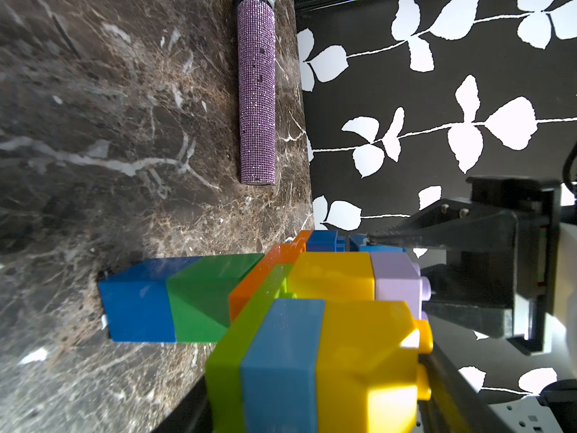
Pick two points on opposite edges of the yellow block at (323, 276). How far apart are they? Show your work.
Real span ≈ 3.7 cm
Edges: (288, 276), (373, 276)
Apparent span = 373 − 288 = 85 px
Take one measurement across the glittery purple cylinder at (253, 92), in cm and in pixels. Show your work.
Real span ≈ 3.7 cm
Edges: (239, 92), (275, 92)
Apparent span = 275 − 239 = 36 px
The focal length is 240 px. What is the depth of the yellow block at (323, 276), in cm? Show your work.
Depth = focal length × real span / apparent span = 240 × 3.7 / 85 = 10.4 cm
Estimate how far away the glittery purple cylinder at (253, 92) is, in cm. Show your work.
Depth = focal length × real span / apparent span = 240 × 3.7 / 36 = 24.7 cm
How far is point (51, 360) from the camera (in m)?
0.105
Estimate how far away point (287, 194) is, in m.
0.410
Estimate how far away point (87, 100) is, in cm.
12.5
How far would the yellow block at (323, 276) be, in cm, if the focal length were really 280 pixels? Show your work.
Depth = focal length × real span / apparent span = 280 × 3.7 / 85 = 12.2 cm
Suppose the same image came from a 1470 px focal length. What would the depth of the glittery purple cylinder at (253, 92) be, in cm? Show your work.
Depth = focal length × real span / apparent span = 1470 × 3.7 / 36 = 151.1 cm
